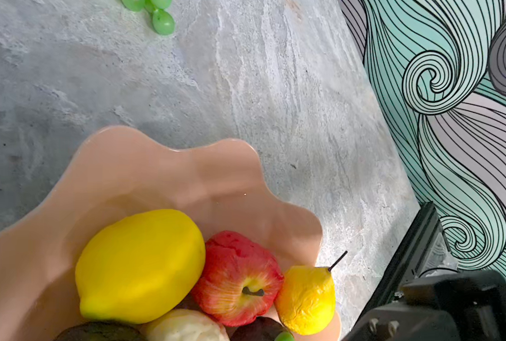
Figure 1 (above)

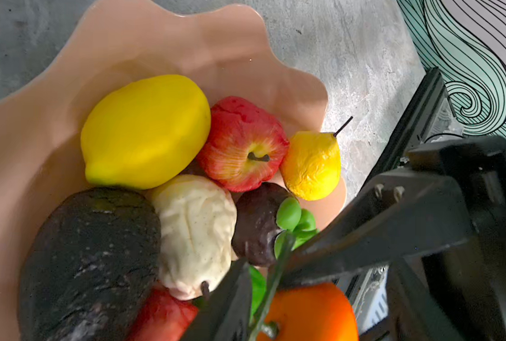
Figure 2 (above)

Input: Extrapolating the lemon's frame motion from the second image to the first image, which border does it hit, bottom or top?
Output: Bottom.
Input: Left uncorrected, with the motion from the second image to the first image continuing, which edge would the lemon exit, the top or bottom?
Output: Bottom.
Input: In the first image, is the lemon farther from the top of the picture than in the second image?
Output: Yes.
